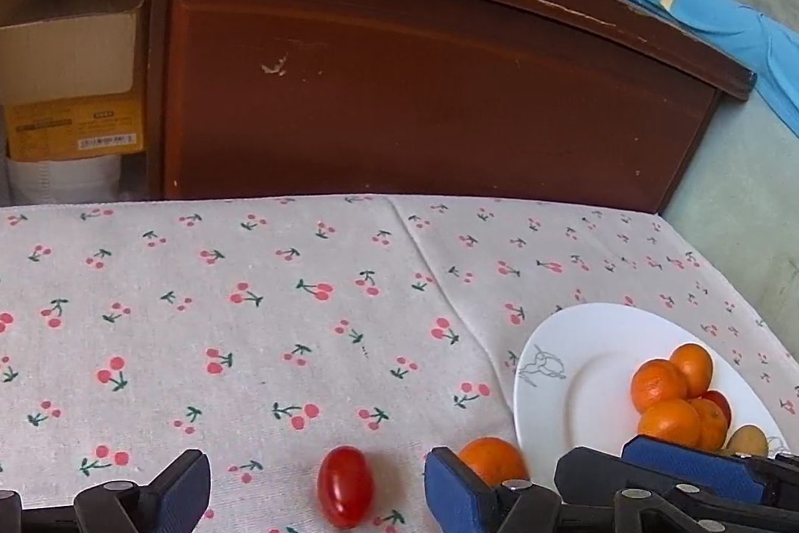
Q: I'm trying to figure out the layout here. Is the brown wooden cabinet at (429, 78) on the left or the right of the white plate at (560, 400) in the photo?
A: left
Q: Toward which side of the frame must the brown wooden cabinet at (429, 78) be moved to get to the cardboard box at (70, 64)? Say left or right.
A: left
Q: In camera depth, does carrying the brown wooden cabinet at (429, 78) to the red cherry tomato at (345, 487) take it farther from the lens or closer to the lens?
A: closer
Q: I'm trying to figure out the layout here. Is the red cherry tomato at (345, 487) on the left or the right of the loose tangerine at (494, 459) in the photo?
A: left
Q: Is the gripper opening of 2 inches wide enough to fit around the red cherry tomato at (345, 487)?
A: yes
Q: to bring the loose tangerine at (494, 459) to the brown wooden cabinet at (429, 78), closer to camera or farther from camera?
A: farther
